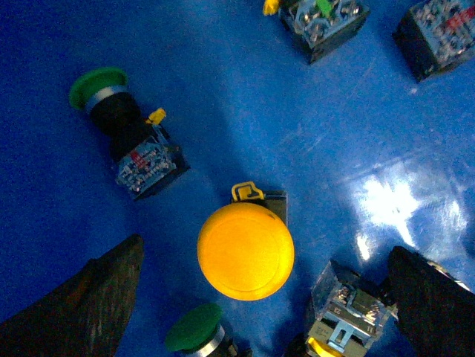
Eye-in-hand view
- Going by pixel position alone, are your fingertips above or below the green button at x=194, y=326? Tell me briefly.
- The fingertips appear above the green button at x=194, y=326 in the picture.
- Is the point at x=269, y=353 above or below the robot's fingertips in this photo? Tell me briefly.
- The point at x=269, y=353 appears below the robot's fingertips in the photo.
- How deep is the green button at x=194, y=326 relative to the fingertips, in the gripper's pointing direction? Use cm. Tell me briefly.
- 3.0 centimetres from the fingertips.
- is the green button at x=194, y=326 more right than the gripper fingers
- no
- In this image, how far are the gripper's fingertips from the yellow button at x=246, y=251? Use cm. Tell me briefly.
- approx 0.9 centimetres
